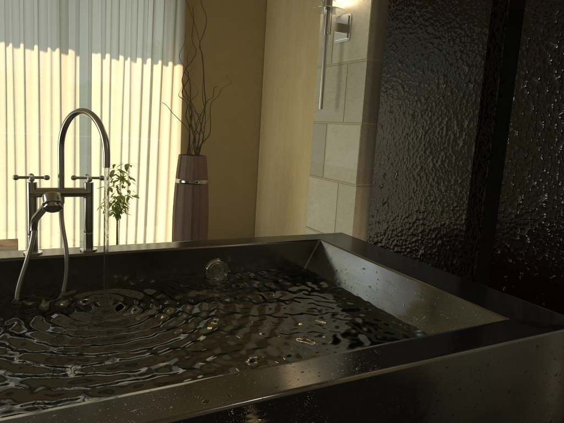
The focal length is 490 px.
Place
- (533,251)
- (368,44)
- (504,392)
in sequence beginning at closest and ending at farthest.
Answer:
(504,392) < (533,251) < (368,44)

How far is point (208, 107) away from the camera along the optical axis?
396cm

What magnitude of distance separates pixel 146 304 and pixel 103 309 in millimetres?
128

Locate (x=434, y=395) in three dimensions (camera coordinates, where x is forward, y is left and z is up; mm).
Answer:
(994, -310, -389)

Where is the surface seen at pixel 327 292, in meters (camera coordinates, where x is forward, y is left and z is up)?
(1.68, -0.16, -0.30)

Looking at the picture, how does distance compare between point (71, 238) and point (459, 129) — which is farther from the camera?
point (71, 238)

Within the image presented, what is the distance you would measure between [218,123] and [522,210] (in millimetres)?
2790

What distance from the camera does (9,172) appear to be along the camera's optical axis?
131 inches

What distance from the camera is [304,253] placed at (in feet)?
6.43

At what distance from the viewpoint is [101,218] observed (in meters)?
3.66

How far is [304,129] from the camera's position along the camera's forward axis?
3543mm

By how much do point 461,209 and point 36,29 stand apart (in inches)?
117

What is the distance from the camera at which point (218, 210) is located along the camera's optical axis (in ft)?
13.6

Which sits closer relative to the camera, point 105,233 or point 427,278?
point 105,233

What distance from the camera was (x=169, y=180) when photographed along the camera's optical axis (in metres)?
3.87

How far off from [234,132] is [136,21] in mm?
1126

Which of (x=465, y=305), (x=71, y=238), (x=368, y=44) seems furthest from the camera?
(x=71, y=238)

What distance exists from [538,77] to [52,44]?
3041mm

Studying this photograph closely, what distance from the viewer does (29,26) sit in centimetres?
325

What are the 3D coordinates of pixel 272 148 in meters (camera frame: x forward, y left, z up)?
(4.00, 0.07, 0.45)

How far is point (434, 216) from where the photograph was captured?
203 centimetres

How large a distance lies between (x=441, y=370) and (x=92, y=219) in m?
1.15

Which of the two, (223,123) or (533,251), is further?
(223,123)
